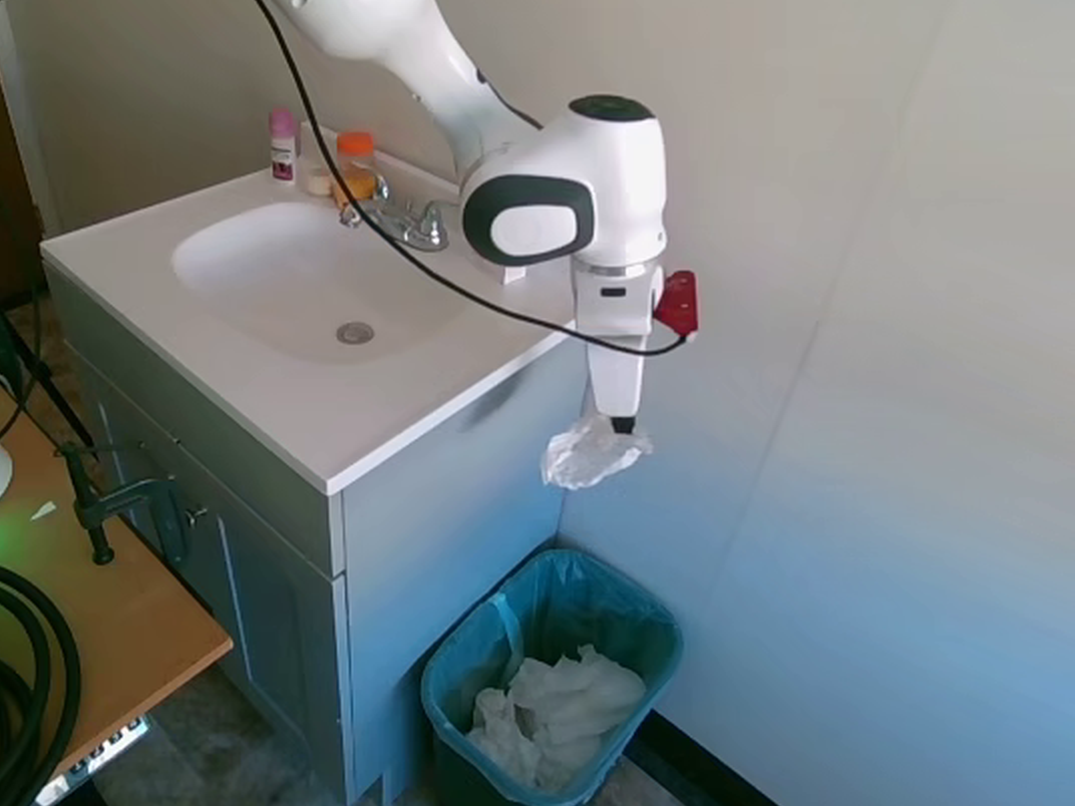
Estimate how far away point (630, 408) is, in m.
0.683
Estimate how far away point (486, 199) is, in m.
0.636
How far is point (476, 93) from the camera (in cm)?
70.8
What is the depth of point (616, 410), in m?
0.687
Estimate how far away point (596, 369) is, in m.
0.674
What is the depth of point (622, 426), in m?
0.809
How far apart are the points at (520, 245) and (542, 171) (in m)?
0.062
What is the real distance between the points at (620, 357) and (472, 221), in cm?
17.0
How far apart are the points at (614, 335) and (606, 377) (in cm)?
3.7
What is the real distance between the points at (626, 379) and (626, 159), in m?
0.184
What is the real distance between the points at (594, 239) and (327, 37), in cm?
26.6
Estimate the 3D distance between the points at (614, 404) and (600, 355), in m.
0.047
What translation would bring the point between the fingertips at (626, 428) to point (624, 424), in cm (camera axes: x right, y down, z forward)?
-0.6, -0.6, -1.5
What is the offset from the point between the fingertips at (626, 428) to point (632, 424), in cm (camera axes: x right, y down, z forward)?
0.2, -0.6, -1.8
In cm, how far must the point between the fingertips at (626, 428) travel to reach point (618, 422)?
2.1
